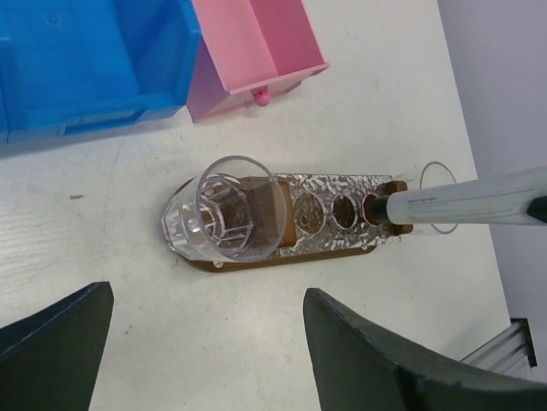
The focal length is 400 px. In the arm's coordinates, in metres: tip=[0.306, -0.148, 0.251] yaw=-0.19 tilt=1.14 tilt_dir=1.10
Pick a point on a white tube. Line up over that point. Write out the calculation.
White tube: pixel (496, 200)
Spot straight below the gripper: (76, 306)
Error right in the image ≈ 0.272 m
Error up in the image ≈ 0.086 m
Image right, in the arm's axes = (cos(yaw), sin(yaw)) = (cos(-0.19), sin(-0.19)) = (0.982, -0.189)
Image up, in the arm's axes = (-sin(yaw), cos(yaw)) = (0.189, 0.982)
Move = error right × image right + error up × image up = 0.272 × (0.982, -0.189) + 0.086 × (0.189, 0.982) = (0.283, 0.033) m
New position = tip + move = (0.306, -0.148) + (0.283, 0.033) = (0.589, -0.115) m
Distance to move = √(0.283² + 0.033²) = 0.285 m
Lined up already (within 0.02 m)? 0.285 ≥ 0.02, so no
